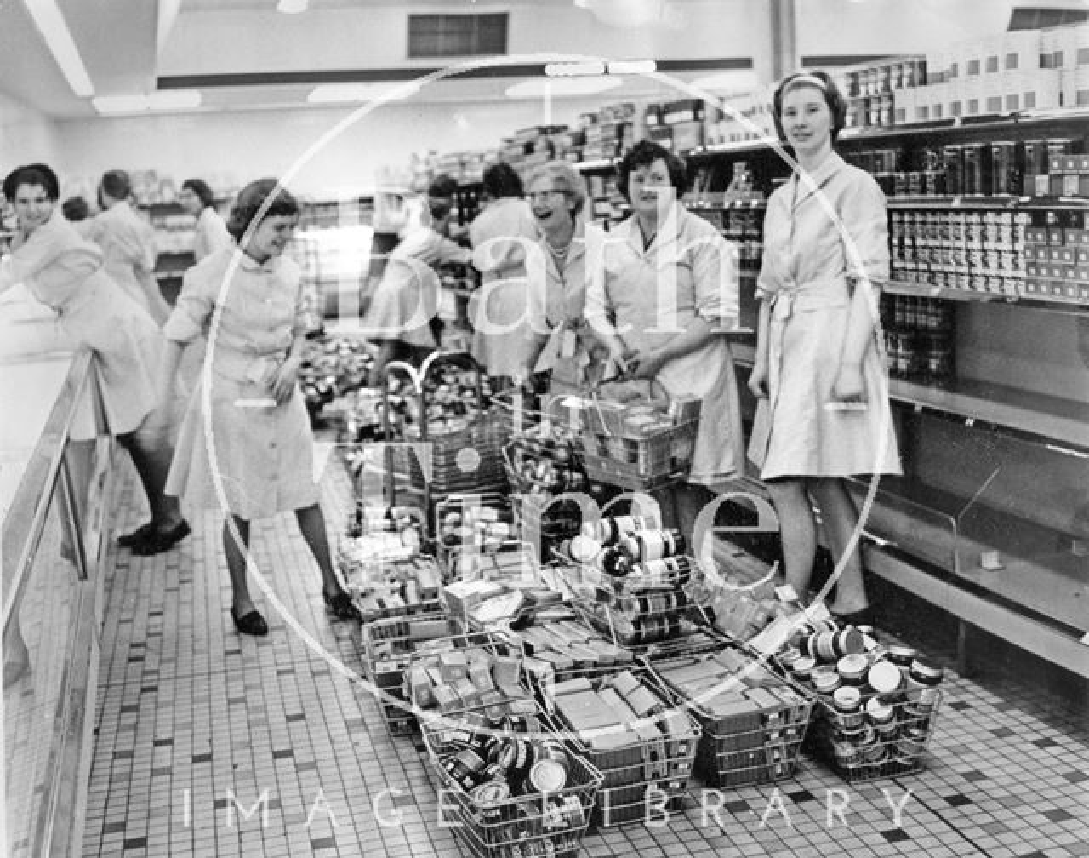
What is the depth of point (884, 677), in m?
3.818
